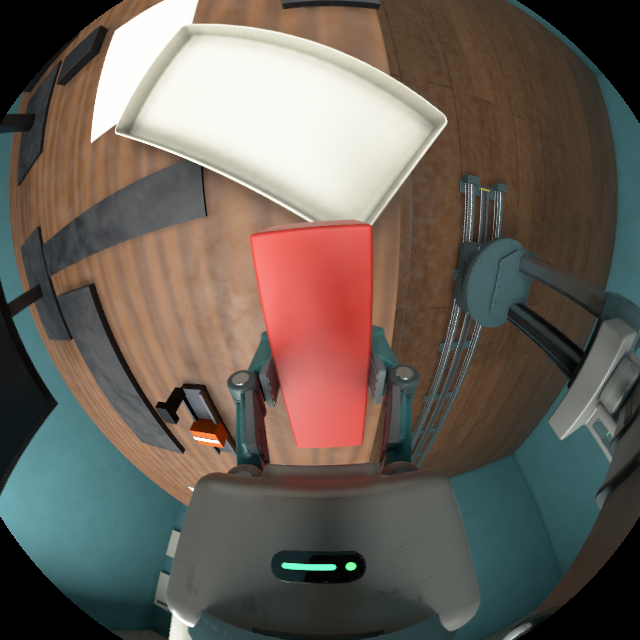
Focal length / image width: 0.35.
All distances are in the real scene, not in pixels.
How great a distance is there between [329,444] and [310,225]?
14.4cm

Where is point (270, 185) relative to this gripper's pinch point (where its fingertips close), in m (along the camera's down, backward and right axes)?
(-0.164, -0.072, -0.054)

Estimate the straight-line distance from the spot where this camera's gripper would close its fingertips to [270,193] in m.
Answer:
0.178

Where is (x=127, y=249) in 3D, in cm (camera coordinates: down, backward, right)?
(-10.7, -24.3, -29.1)

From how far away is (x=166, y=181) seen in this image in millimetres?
201

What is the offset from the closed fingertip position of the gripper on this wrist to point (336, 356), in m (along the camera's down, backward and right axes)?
(-0.003, 0.024, 0.006)

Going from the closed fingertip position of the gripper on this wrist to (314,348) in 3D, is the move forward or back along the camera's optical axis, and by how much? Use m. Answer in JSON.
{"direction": "back", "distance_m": 0.026}

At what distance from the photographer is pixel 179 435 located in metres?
0.459

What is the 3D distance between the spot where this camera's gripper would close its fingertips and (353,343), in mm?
33

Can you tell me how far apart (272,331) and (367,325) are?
4.4 cm

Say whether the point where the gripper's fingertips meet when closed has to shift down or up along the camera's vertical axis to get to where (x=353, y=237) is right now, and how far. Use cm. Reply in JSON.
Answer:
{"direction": "up", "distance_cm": 5.4}

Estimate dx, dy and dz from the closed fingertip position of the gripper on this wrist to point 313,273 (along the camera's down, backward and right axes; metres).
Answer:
(-0.040, 0.044, -0.005)

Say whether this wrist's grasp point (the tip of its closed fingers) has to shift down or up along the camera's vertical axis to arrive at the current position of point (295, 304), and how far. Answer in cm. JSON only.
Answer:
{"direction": "up", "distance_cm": 2.8}

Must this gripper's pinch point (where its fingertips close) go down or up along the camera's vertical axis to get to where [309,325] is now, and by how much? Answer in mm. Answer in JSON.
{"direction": "up", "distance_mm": 19}

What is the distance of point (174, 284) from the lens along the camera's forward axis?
27.2 cm

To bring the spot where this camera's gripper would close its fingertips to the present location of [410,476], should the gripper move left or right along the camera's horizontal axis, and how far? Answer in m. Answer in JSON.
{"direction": "right", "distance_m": 0.021}

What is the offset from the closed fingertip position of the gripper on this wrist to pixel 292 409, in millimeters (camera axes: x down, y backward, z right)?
(33, 5, -19)

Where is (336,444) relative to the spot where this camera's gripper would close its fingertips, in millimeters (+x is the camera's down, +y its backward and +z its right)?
(70, -14, 10)

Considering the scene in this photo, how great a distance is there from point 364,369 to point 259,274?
70 millimetres

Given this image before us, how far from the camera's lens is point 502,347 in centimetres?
123.1
